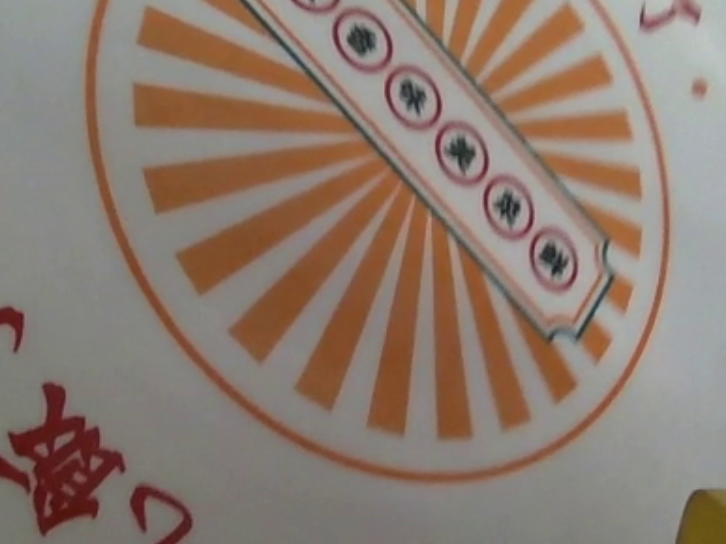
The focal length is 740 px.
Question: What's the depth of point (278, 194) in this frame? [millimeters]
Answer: Around 133 millimeters.

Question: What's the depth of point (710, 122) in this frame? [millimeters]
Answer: Around 178 millimeters.

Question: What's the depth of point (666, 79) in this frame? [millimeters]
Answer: Around 175 millimeters.

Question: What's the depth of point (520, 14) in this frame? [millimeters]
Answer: Around 160 millimeters.

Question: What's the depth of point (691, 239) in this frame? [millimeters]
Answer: Around 176 millimeters.

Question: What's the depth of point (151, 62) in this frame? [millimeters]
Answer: Around 123 millimeters.

